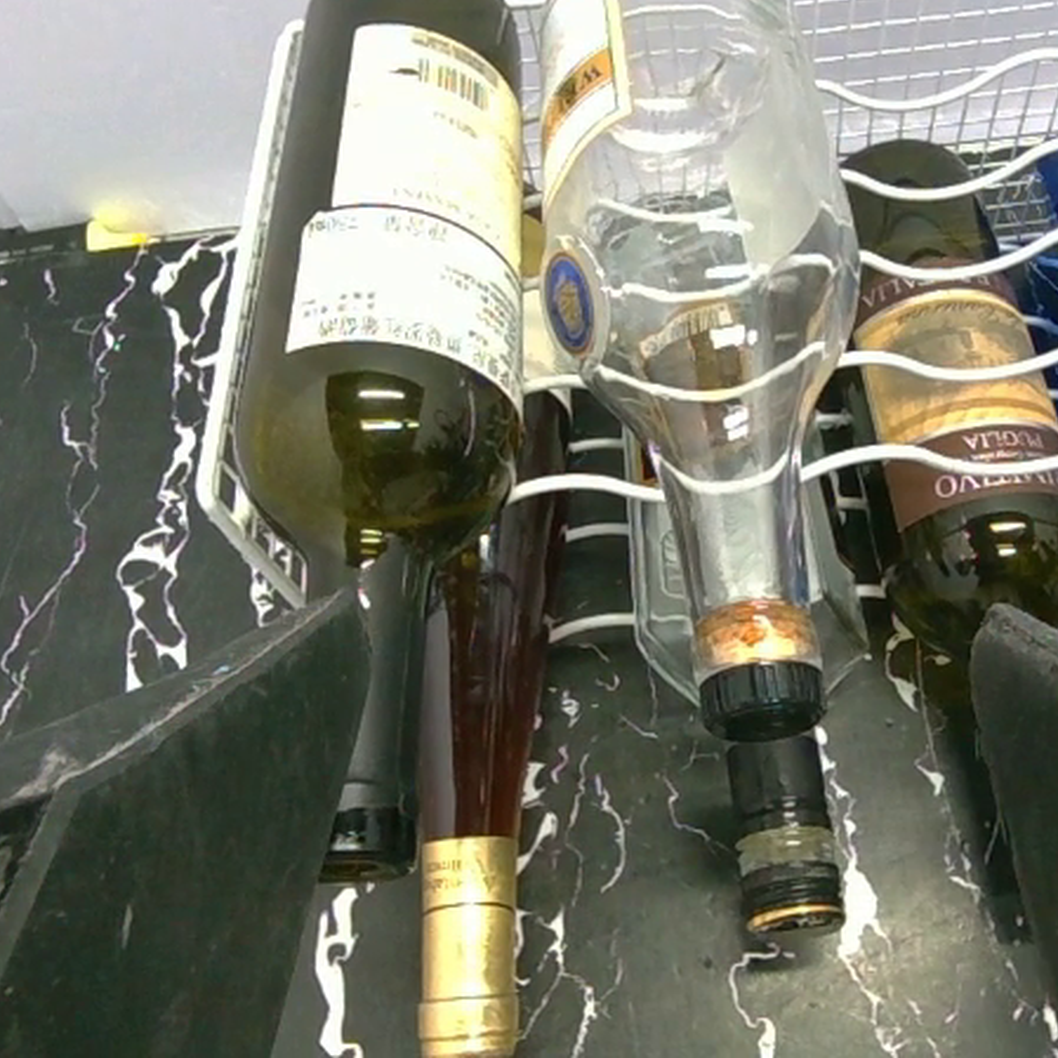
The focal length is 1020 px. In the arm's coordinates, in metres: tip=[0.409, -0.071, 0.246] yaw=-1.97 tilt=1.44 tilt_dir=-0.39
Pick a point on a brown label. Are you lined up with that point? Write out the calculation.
Brown label: at (990, 420)
Going straight down, the gripper lands at: (705, 915)
Offset right in the picture ≈ 0.099 m
Offset up in the picture ≈ 0.141 m
Picture right, in the arm's axes = (cos(yaw), sin(yaw)) = (cos(-1.97), sin(-1.97)) = (-0.389, -0.921)
Picture up, in the arm's axes = (-sin(yaw), cos(yaw)) = (0.921, -0.389)
Move = offset right × picture right + offset up × picture up = 0.099 × (-0.389, -0.921) + 0.141 × (0.921, -0.389) = (0.091, -0.146) m
New position = tip + move = (0.409, -0.071) + (0.091, -0.146) = (0.500, -0.217) m
Length of the move = √(0.091² + (-0.146)²) = 0.172 m
Lined up (within 0.02 m)? 0.172 ≥ 0.02, so no
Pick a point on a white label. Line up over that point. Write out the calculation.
White label: at (392, 281)
Going straight down, the gripper lands at: (705, 915)
Offset right in the picture ≈ -0.073 m
Offset up in the picture ≈ 0.119 m
Picture right, in the arm's axes = (cos(yaw), sin(yaw)) = (cos(-1.97), sin(-1.97)) = (-0.389, -0.921)
Picture up, in the arm's axes = (-sin(yaw), cos(yaw)) = (0.921, -0.389)
Move = offset right × picture right + offset up × picture up = -0.073 × (-0.389, -0.921) + 0.119 × (0.921, -0.389) = (0.138, 0.021) m
New position = tip + move = (0.409, -0.071) + (0.138, 0.021) = (0.547, -0.050) m
Length of the move = √(0.138² + 0.021²) = 0.140 m
Already lined up (within 0.02 m)? 0.140 ≥ 0.02, so no
